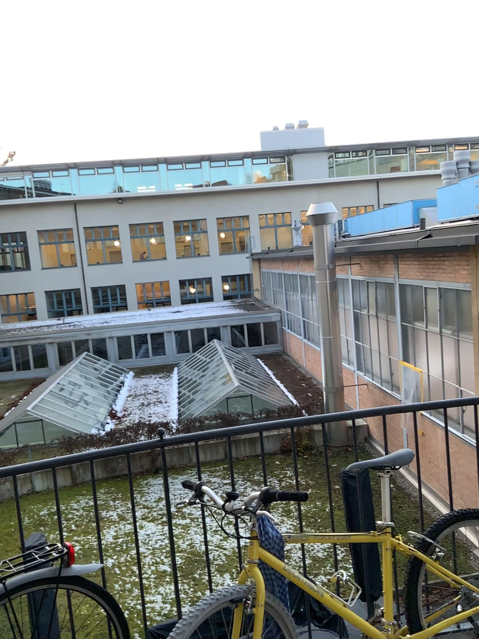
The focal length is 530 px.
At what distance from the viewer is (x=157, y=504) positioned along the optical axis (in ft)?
6.44

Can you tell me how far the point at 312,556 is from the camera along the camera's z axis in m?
2.10

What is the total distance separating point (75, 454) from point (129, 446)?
0.62 feet

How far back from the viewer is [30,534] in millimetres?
1869

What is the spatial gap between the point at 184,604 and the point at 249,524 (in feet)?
1.35

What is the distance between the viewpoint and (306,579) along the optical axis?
2018 millimetres

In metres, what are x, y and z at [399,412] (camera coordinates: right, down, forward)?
(0.65, 0.40, 2.14)

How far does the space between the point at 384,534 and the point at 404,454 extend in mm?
303

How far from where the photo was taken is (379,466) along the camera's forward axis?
2021 millimetres

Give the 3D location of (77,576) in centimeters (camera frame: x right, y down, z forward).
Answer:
(-56, 91, 184)

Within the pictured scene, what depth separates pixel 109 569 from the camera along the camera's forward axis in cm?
192

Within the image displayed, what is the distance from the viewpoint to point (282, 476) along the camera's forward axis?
89.0 inches

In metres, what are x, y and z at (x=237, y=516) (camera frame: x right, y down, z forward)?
(0.00, 0.70, 1.84)

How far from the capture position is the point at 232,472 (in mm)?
2170

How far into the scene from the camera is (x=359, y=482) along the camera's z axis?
6.58 ft
